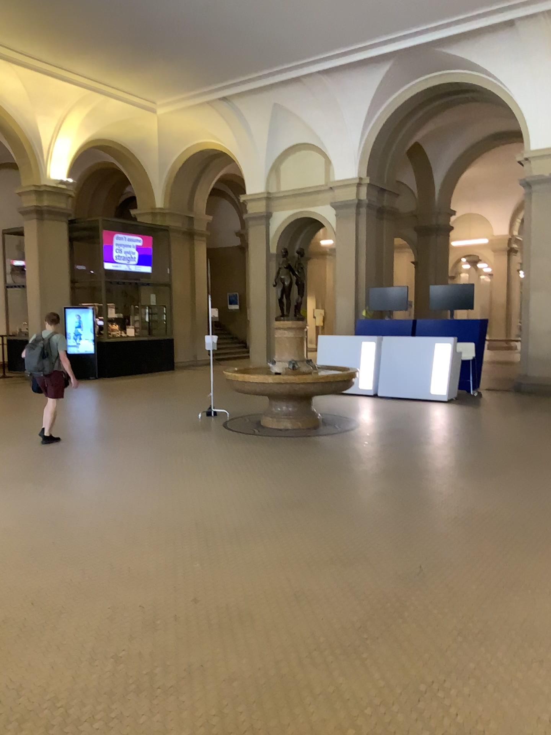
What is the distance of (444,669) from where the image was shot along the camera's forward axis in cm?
270

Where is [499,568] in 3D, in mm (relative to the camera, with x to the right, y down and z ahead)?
(1371, 1273, 3713)

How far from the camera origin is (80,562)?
3848 millimetres

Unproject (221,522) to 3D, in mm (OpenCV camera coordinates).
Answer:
(-397, 1216, 4543)

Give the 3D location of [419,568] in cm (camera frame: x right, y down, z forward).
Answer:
(89, 128, 374)

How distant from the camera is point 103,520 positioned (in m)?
4.59

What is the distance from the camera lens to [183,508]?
190 inches

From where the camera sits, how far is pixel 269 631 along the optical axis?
3.03m

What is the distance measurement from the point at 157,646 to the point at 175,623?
22 centimetres

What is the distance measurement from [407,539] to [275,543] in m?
0.91

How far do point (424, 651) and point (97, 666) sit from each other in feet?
4.92

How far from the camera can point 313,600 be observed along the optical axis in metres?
3.36

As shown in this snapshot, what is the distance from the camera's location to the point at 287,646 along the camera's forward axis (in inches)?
114

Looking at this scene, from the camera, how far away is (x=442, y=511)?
15.4 ft

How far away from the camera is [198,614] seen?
126 inches
